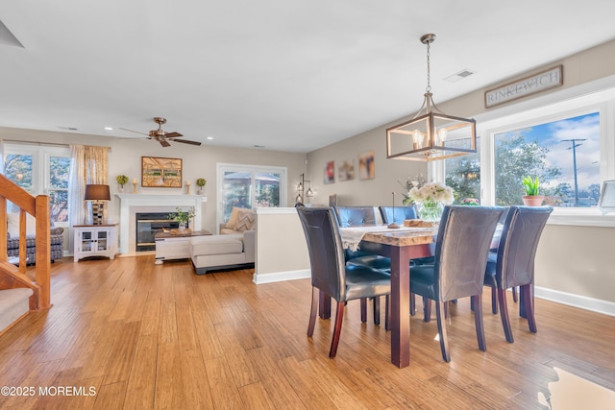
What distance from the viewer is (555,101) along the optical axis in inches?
114

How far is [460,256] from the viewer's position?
1800 mm

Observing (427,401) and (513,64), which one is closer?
(427,401)

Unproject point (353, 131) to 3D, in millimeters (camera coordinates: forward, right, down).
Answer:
(5508, 858, -1390)

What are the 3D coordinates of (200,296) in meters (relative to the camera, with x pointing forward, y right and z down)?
(3.12, -1.14, 0.97)

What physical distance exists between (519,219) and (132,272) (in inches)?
186

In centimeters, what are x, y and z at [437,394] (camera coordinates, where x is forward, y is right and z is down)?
(147, 65, 95)

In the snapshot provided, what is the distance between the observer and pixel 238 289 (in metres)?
3.37

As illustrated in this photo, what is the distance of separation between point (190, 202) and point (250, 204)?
145cm

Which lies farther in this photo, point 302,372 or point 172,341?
point 172,341

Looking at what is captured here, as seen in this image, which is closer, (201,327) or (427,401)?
(427,401)

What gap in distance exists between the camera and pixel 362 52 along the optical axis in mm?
2697

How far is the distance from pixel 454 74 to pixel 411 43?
0.90 meters

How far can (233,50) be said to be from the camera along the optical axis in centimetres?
266

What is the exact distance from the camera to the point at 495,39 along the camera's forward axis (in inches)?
97.4

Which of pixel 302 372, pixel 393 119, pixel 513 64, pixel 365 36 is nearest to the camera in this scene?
pixel 302 372

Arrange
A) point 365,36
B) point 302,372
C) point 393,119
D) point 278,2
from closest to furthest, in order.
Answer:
point 302,372
point 278,2
point 365,36
point 393,119

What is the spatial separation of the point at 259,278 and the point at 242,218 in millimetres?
2389

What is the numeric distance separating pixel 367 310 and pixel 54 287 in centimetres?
359

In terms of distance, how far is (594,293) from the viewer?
8.66ft

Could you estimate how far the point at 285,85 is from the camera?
3.46m

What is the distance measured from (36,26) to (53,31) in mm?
102

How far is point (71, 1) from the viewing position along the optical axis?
2.00 m
